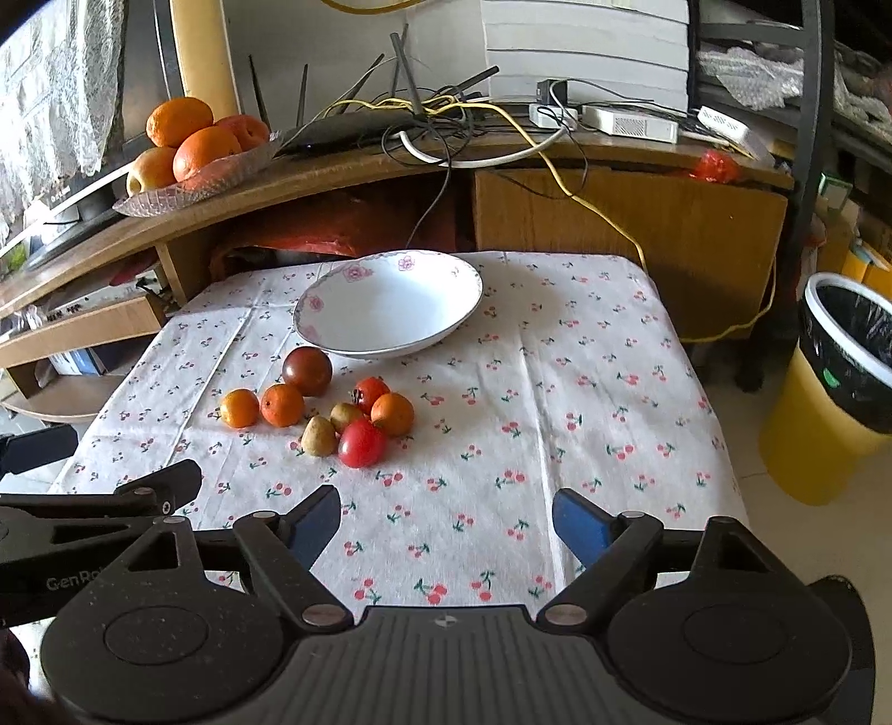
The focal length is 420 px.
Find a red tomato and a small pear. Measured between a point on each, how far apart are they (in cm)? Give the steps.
Red tomato: pixel (362, 443), depth ~ 26.7 cm
Small pear: pixel (319, 437), depth ~ 27.6 cm
Gap in the image plane ~ 3.3 cm
Depth gap = 27.6 - 26.7 = 0.9 cm
Total distance = sqrt(gap in the image plane**2 + depth gap**2) = sqrt(3.3**2 + 0.9**2) = 3.4 cm
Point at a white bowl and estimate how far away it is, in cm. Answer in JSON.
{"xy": [390, 304], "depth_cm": 41.5}
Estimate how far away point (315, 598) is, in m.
0.06
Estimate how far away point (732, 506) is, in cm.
21.1
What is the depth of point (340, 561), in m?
0.23
